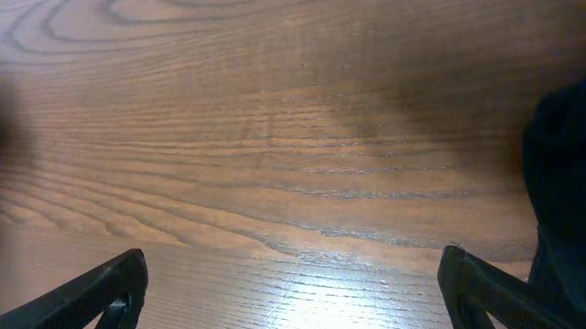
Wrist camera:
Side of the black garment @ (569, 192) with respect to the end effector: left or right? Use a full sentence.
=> Relative to the gripper, the black garment @ (569, 192) is on the right.
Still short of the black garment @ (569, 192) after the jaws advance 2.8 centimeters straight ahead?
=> yes
